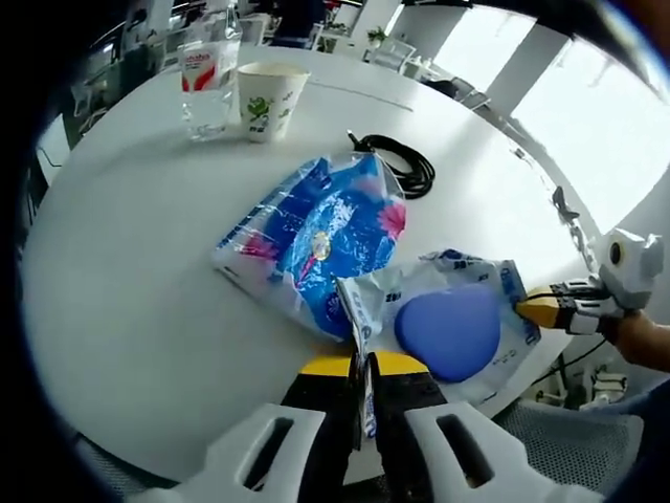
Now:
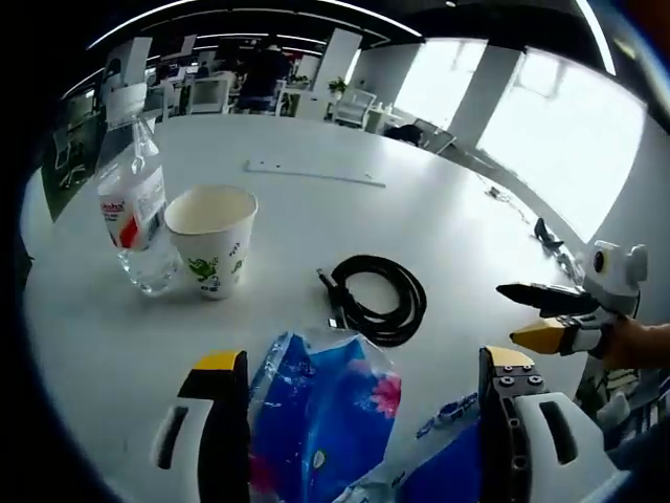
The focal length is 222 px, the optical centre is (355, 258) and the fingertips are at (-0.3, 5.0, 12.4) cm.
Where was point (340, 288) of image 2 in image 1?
[365, 145]
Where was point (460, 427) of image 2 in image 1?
[460, 278]
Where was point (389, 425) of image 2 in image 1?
[390, 246]
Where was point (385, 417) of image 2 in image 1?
[388, 236]
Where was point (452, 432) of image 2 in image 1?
[452, 280]
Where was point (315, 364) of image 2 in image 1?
[332, 179]
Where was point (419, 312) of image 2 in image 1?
[428, 183]
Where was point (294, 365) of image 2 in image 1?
[316, 178]
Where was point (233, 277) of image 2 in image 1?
[279, 122]
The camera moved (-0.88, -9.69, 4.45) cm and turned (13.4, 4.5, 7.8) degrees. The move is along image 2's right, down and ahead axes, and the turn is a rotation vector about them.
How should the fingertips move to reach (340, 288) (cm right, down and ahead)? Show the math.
In image 1: (365, 145)
Lens distortion: too large to triangulate
Estimated depth ~ 20.4 cm
Right of the camera = (x - centre x) * depth / focal length = (340 - 355) * 20.4 / 222 = -1.4 cm
Down from the camera = (y - centre y) * depth / focal length = (288 - 258) * 20.4 / 222 = 2.8 cm
Offset = (right, down, depth) - fingertips = (-1.4, 2.8, 20.4) - (-0.3, 5.0, 12.4) = (-1.1, -2.2, 8.0) cm
Between the fingers? no
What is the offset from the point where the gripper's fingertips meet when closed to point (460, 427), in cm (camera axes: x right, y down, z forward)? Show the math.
In image 1: (460, 278)
Lens distortion: too large to triangulate
Estimated depth ~ 13.7 cm
Right of the camera ~ 9.2 cm
Down from the camera ~ 14.8 cm
Offset = (right, down, depth) - fingertips = (9.2, 14.8, 13.7) - (-0.3, 5.0, 12.4) = (9.5, 9.8, 1.3) cm
Between the fingers? no
